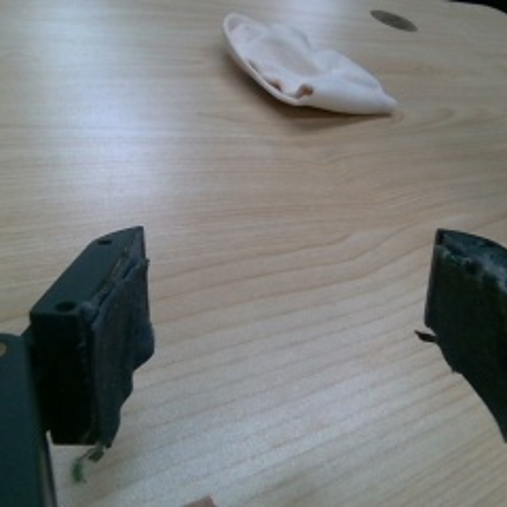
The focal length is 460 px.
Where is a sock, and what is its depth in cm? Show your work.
Pixel: (307, 64)
Opposite edges: (223, 29), (377, 113)
Span in the image = sqrt((377 - 223)^2 + (113 - 29)^2) = 175 px
Actual span: about 10.5 cm
Depth = focal length * actual span / span in the image = 460 * 10.5 / 175 = 27.6 cm
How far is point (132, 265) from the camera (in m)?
0.09
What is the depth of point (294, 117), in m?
0.25
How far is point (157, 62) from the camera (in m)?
0.26
